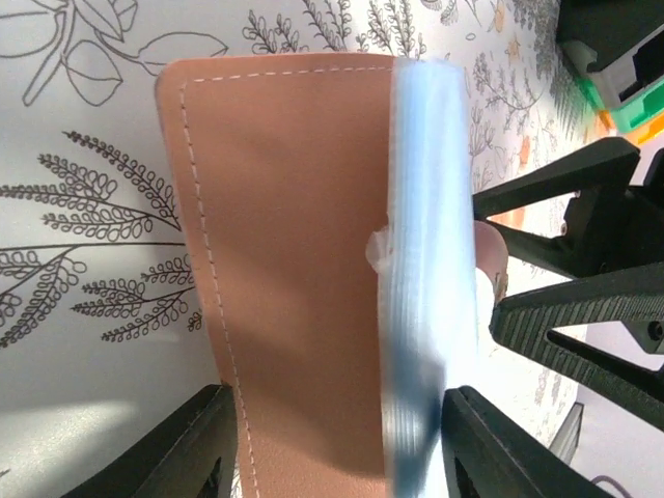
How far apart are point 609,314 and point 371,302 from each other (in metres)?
0.084

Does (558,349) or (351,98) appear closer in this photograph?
(351,98)

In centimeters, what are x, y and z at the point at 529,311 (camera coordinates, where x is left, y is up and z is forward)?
(-5.9, -1.9, 13.3)

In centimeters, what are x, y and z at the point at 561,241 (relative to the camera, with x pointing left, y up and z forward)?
(-10.8, 0.4, 21.0)

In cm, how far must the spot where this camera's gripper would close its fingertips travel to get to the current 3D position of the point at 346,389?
0.9

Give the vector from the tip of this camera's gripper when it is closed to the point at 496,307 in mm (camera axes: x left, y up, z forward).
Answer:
(-48, 16, 42)

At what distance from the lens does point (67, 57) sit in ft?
0.229

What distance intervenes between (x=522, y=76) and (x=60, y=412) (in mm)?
269

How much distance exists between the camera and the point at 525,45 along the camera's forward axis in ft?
0.834

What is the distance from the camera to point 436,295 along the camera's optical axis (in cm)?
8.1

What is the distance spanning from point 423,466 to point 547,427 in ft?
1.653

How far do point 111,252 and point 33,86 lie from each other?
2.9 centimetres

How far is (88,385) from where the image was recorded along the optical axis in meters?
0.080

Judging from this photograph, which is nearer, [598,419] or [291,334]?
[291,334]

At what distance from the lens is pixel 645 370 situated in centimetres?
14.5

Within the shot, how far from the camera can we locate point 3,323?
0.222 feet

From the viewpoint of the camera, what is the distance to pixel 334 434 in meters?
0.093

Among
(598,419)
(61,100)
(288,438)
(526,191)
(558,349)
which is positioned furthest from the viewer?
(598,419)

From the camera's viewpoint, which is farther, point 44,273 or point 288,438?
point 288,438

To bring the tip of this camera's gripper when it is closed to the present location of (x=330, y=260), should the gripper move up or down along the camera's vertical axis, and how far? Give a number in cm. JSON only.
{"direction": "up", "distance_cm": 3.2}

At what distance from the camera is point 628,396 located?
0.138 meters

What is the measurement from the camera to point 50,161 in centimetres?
7.0

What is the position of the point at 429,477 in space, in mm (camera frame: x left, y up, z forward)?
(-19, -45, 88)

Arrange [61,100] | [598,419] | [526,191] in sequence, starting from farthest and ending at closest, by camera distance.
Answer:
[598,419], [526,191], [61,100]

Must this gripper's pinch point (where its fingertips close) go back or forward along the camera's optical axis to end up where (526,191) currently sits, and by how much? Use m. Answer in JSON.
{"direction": "forward", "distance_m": 0.092}

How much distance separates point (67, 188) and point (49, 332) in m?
0.024

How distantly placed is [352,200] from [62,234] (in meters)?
0.048
